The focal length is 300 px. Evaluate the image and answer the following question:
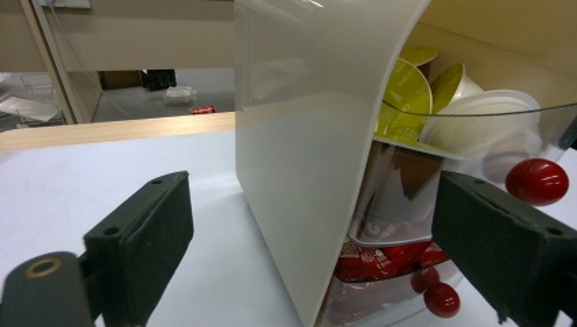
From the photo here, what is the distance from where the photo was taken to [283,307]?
0.201m

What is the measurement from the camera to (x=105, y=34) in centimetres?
127.6

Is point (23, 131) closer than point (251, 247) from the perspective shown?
No

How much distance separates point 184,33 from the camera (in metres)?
1.354

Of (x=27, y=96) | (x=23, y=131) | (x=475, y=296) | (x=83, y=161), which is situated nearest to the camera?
(x=475, y=296)

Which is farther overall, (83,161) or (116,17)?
(116,17)

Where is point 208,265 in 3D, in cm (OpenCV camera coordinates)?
(-6.0, 7.6, 22.1)

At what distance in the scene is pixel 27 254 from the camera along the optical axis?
0.214m

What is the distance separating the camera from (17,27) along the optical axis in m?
1.171

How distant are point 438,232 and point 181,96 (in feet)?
6.173

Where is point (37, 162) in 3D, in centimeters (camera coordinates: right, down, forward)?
(-25.4, -0.1, 29.5)

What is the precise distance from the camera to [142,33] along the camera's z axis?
4.300ft

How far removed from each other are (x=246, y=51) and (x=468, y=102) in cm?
13.0

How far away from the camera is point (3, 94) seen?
162.3cm

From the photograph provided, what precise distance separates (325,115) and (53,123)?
1.835 meters

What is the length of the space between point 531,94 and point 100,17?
1.534m

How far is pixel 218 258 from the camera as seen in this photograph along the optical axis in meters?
0.226
